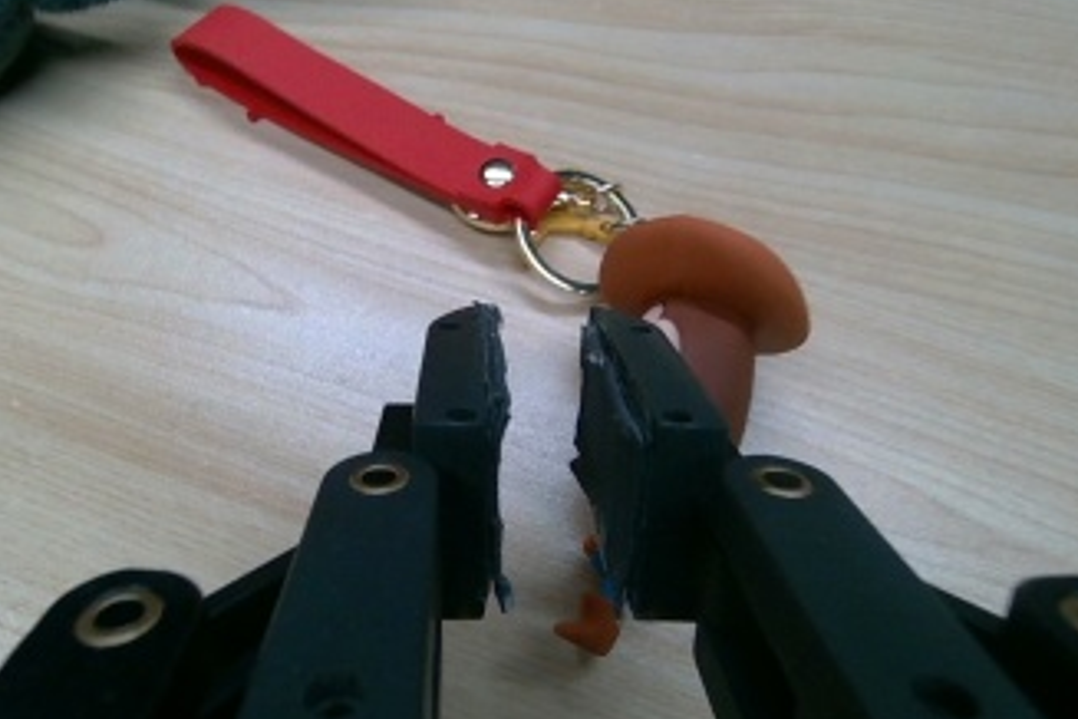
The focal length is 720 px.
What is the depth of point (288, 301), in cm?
15.3
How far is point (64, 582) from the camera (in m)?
0.122
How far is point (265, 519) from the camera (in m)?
0.129
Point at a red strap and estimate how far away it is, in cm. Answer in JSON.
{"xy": [295, 87], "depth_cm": 17.0}
